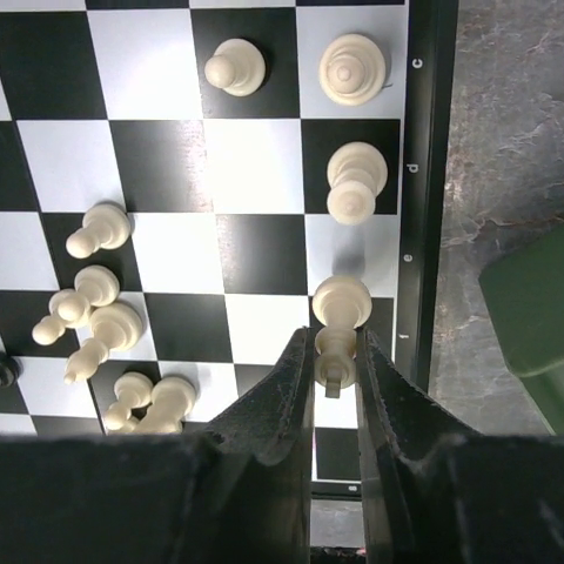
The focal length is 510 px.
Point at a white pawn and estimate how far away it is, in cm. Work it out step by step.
Position in the image: (105, 232)
Edge pixels: (67, 238), (128, 219)
Apparent size = √((128 - 67)² + (238 - 219)²) = 64 px
Actual size ≈ 2.1 cm
Depth = focal length × actual size / apparent size = 510 × 2.1 / 64 = 16.7 cm
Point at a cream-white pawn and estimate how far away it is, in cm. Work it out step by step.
Position in the image: (115, 322)
Edge pixels: (67, 361), (136, 312)
Apparent size = √((136 - 67)² + (361 - 312)²) = 85 px
Actual size ≈ 3.0 cm
Depth = focal length × actual size / apparent size = 510 × 3.0 / 85 = 18.0 cm
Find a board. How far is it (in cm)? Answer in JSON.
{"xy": [35, 108], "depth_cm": 16.3}
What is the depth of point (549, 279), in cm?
16.4
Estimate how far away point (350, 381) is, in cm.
13.9
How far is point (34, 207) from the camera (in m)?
0.178
